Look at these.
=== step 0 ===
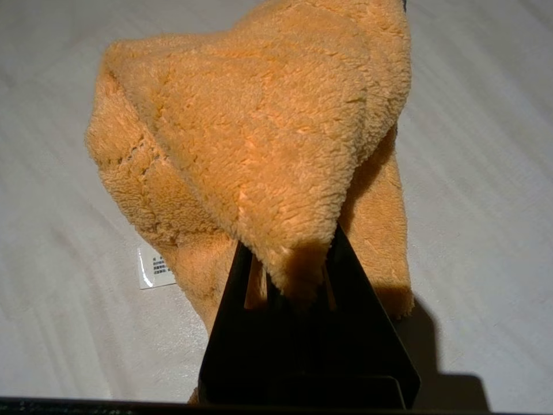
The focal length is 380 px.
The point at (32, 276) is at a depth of 0.19m.
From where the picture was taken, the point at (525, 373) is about 0.16m away.
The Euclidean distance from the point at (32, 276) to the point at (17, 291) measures 0.01m.
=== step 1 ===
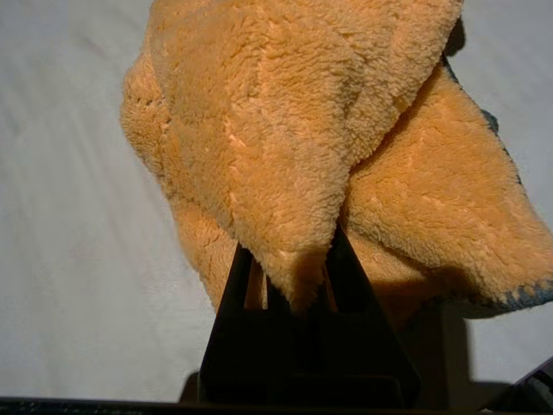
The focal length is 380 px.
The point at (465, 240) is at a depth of 0.11m.
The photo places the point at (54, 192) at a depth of 0.17m.
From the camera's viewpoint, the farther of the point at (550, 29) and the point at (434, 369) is the point at (550, 29).
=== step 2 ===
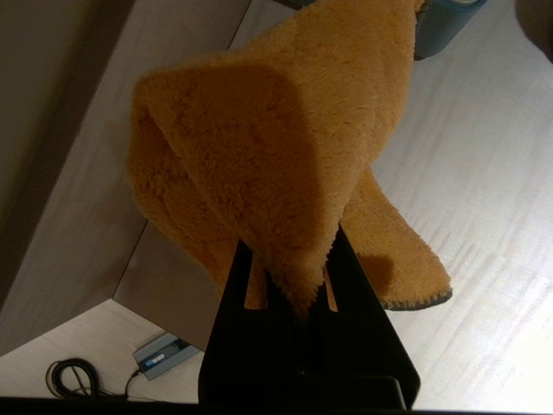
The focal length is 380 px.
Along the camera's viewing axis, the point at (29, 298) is 0.23m out.
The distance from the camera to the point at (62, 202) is 0.22m.
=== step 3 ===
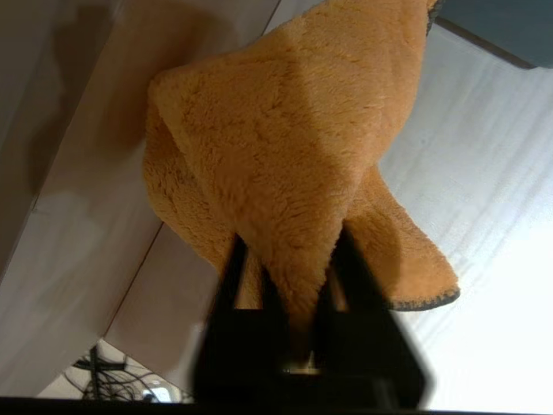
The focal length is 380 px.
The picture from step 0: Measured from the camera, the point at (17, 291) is 0.19m away.
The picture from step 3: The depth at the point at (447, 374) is 0.27m.
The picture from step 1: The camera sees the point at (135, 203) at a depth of 0.17m.
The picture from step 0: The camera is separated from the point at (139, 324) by 0.18m.
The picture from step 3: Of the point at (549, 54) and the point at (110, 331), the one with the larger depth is the point at (110, 331).
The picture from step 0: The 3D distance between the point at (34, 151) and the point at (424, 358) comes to 0.24m.
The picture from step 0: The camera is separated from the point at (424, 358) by 0.17m.
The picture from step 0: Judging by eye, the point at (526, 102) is 0.20m from the camera.
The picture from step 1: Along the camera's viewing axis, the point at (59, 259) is 0.17m out.
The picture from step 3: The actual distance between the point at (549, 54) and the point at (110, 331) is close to 0.34m.
